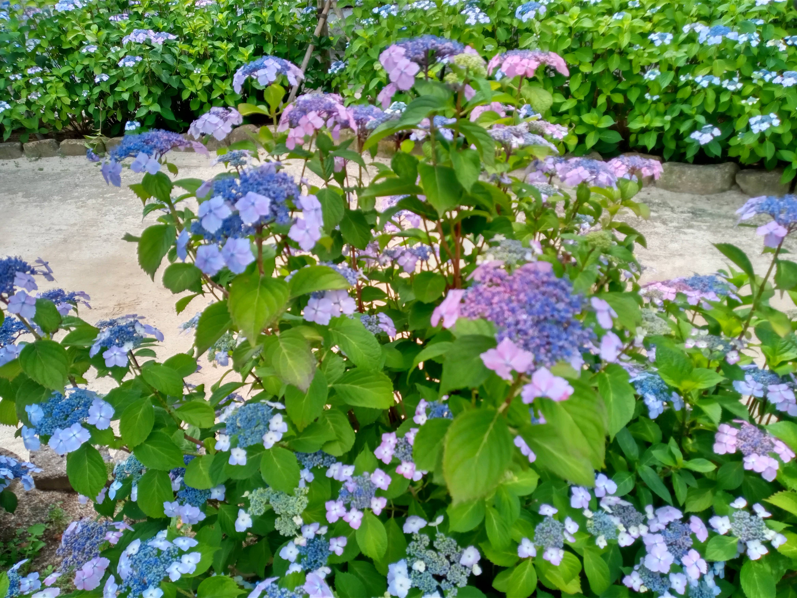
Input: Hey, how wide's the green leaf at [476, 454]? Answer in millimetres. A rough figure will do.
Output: 65
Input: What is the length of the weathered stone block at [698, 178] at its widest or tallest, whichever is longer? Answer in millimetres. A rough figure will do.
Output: 287
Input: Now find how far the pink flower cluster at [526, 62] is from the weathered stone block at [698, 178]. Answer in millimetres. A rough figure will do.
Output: 1829
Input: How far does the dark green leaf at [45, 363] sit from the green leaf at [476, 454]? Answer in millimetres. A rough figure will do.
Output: 548
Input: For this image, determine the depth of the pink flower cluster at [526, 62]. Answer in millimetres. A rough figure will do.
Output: 1152
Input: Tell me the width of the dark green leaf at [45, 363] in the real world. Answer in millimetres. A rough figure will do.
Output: 67
